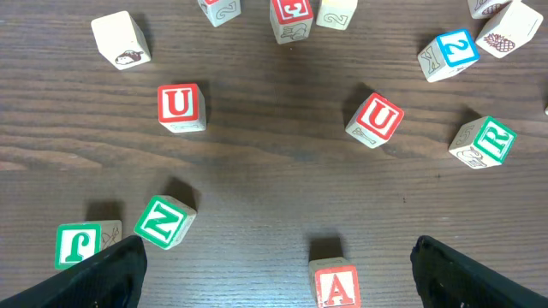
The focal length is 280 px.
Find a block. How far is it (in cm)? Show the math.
Pixel: (480, 146)
Edges: (468, 165), (497, 121)
Size in pixels = √((497 - 468)² + (165 - 121)²) = 53 px
Real size ≈ 4.2 cm
Distance = focal length × real size / size in pixels = 280 × 4.2 / 53 = 22.2 cm
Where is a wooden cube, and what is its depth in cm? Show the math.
Pixel: (181, 101)
Edges: (181, 84), (183, 132)
Size in pixels = √((183 - 181)² + (132 - 84)²) = 48 px
Real size ≈ 3.8 cm
Distance = focal length × real size / size in pixels = 280 × 3.8 / 48 = 22.2 cm
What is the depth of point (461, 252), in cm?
23.2
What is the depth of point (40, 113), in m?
0.235
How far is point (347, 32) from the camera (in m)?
0.260
